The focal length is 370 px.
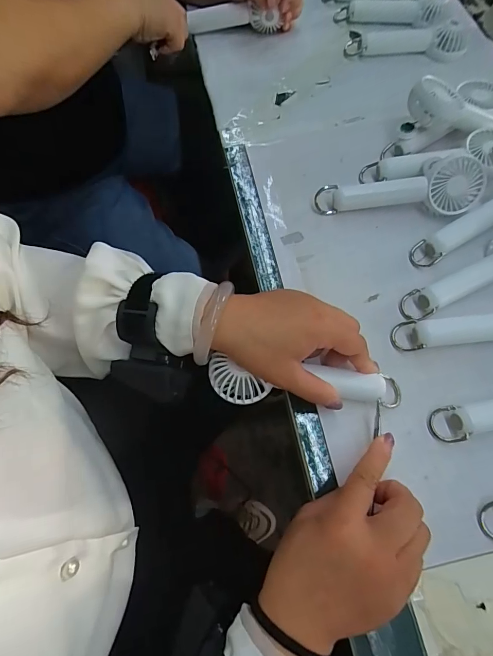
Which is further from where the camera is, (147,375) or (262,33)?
(262,33)

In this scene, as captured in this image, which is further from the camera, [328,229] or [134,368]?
[328,229]

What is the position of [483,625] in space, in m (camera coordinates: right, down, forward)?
(0.168, 0.211, 0.264)

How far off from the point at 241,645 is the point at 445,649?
5.72 inches

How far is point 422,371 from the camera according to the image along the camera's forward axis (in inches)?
13.31

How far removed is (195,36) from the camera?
51.4 cm

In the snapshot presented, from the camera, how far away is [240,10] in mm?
499

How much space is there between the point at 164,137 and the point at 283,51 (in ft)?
0.760

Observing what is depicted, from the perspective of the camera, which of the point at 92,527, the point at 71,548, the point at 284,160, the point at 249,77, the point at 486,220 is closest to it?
the point at 71,548

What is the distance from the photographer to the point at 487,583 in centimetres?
27.4

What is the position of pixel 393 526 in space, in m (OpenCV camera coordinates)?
(0.097, 0.131, 0.245)

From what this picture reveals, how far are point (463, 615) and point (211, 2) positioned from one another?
0.733 m

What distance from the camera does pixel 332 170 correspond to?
430 mm

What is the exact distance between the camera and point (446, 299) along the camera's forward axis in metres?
0.350

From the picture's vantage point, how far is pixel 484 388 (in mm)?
324

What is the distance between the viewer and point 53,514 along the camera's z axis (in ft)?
0.671

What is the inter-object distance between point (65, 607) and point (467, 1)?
2.883 ft

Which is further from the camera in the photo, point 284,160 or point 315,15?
point 315,15

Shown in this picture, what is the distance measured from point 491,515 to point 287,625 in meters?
0.179

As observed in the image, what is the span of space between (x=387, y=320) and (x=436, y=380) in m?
0.070

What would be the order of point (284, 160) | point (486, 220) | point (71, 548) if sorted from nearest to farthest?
point (71, 548) → point (486, 220) → point (284, 160)

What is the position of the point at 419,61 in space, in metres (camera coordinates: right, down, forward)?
(0.238, -0.367, 0.505)

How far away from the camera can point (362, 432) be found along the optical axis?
314 millimetres
